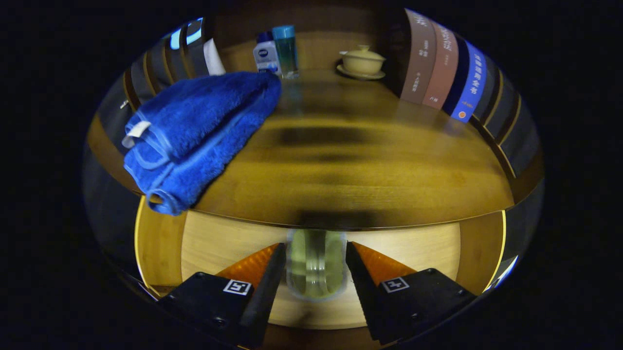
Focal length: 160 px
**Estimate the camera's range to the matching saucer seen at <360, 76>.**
Its depth is about 0.196 meters.

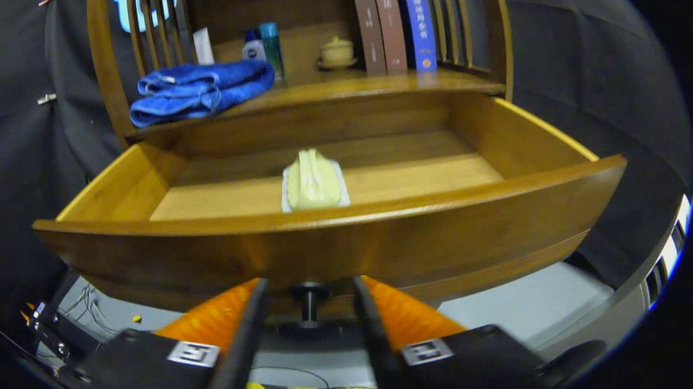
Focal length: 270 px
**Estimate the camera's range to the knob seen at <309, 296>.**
Its depth is about 0.135 meters.

